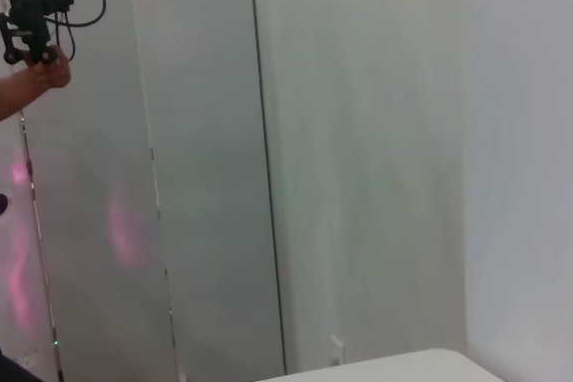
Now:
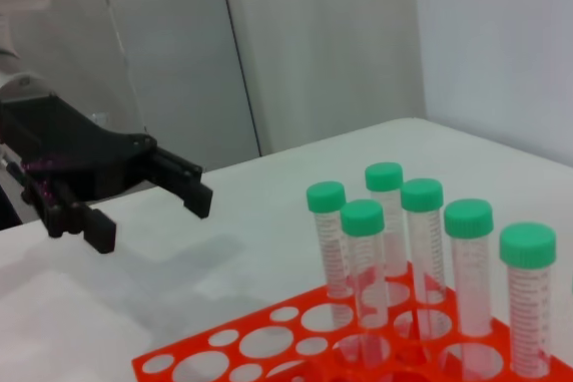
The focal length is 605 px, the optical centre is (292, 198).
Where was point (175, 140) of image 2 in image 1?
[196, 302]
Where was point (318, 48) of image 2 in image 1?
[356, 241]
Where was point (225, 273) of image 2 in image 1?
out of view
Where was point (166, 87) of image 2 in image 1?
[196, 248]
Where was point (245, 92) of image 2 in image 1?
[276, 262]
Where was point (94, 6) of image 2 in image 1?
[139, 163]
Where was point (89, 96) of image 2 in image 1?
[117, 248]
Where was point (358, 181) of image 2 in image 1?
out of view
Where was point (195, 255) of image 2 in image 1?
out of view
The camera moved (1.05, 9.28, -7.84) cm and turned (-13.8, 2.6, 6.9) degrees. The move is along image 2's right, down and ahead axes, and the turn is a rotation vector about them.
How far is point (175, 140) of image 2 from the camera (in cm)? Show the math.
Same point in image 1: (196, 302)
Lens distortion: small
Corrected for the turn = (196, 302) rotated by (13.8, -2.6, -6.9) degrees = (174, 168)
Parallax in y = 168 - 140 = 28 px
Pixels from centre = 168 - 198 = -30 px
Depth = (focal length · move down - pixels from centre · move ahead) / parallax = (605 · 9.28 - (-30) · (-7.84)) / 28 = (5614.4 - 235.2) / 28 = 5379.2 / 28 = 192.1 cm
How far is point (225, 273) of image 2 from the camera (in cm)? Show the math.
Same point in image 1: out of view, so can't triangulate
Depth by eye ≈ 54.3 cm
